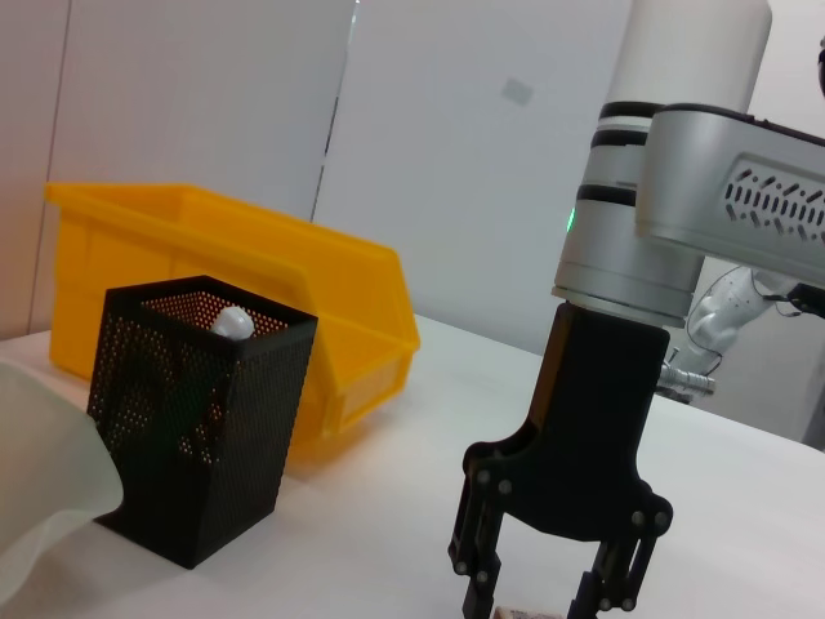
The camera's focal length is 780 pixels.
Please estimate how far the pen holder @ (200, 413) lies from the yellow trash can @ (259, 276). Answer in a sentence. The direct distance between the pen holder and the yellow trash can works out to 122 millimetres.
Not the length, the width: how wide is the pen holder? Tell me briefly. The width of the pen holder is 98 millimetres.
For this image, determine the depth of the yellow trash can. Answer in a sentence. The z-distance from the camera to the yellow trash can is 442 millimetres.
